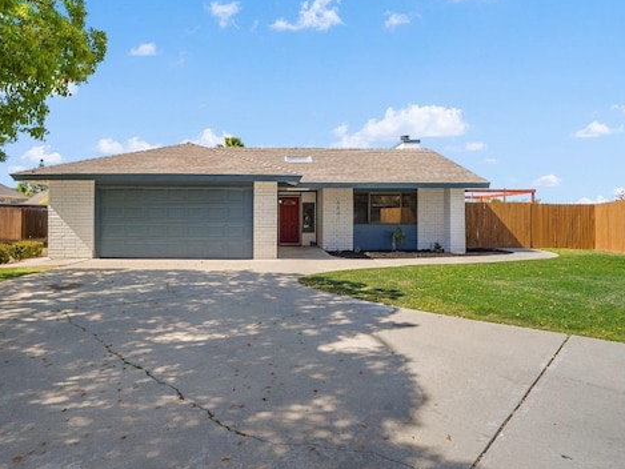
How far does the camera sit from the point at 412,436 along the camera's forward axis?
115 inches

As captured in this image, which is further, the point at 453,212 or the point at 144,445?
the point at 453,212

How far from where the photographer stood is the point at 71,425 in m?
2.85

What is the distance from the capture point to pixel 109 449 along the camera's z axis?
2.58 metres

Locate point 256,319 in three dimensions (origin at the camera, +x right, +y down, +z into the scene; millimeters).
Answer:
(-814, 1201, 5957)

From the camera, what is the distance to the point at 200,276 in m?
9.74

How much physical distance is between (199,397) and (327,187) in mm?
13259

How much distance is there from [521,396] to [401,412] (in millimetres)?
1113

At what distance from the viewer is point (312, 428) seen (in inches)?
117

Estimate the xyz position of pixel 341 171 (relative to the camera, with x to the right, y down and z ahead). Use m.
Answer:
(1.15, -2.63, 17.48)

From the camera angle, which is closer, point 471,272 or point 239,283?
point 239,283

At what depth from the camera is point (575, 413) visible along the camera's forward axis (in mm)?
3401

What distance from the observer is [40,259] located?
13.0 meters

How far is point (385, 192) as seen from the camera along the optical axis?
1747cm

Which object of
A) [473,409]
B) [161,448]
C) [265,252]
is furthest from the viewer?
[265,252]

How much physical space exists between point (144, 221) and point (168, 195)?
1193mm

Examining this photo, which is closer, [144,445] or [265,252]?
[144,445]

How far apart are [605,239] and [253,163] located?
15.7 meters

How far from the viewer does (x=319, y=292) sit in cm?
801

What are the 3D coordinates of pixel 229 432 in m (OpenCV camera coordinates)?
(-0.57, 1.35, 2.86)

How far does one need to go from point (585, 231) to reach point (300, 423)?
21.2 meters

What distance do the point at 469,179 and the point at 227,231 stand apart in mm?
9580

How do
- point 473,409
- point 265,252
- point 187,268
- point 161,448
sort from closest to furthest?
point 161,448
point 473,409
point 187,268
point 265,252
